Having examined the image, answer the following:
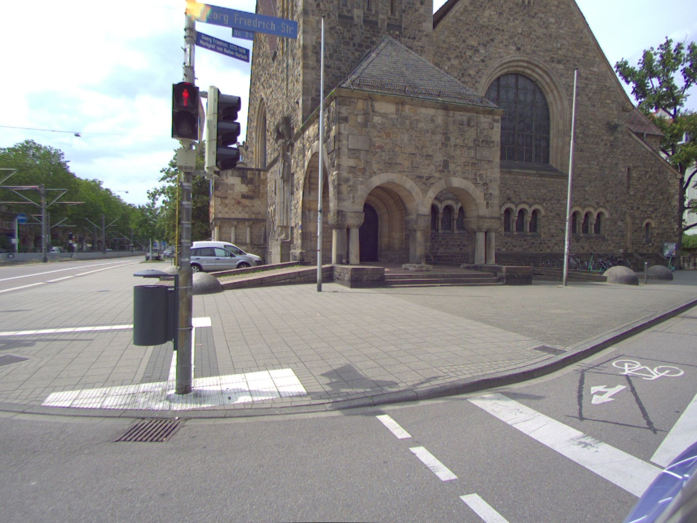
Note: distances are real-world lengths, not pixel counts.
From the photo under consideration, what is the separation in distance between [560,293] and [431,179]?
6019mm

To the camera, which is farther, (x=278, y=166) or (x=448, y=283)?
(x=278, y=166)

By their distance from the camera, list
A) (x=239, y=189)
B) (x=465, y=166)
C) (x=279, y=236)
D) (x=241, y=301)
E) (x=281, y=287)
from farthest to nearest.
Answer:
(x=239, y=189) → (x=279, y=236) → (x=465, y=166) → (x=281, y=287) → (x=241, y=301)

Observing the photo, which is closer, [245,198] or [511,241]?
[511,241]

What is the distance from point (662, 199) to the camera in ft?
106

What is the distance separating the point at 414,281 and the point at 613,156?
22.2 metres

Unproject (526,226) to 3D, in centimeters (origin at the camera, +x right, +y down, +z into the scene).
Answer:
(1105, -210, 2745)

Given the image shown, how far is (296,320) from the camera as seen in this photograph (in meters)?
8.47

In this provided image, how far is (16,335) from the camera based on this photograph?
7110mm

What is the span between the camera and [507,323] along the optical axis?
8319 mm

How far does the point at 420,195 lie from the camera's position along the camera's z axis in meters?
16.5

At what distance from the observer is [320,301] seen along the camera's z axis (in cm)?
1074

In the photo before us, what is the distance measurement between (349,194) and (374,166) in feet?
4.64

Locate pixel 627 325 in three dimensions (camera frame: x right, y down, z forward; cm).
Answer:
(531, 117, 850)

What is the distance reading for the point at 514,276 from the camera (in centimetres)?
1600

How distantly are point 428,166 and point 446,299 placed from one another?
6.76 meters

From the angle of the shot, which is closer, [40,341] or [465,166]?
[40,341]

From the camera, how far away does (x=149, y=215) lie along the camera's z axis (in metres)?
47.6

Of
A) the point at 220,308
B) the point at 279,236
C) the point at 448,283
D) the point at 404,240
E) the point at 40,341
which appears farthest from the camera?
the point at 279,236

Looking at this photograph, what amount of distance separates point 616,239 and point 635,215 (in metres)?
3.58

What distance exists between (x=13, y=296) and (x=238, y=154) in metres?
12.4

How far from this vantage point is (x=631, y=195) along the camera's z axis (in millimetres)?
31320

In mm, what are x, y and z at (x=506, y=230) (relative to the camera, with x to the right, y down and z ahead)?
(9615, -1828, 26755)
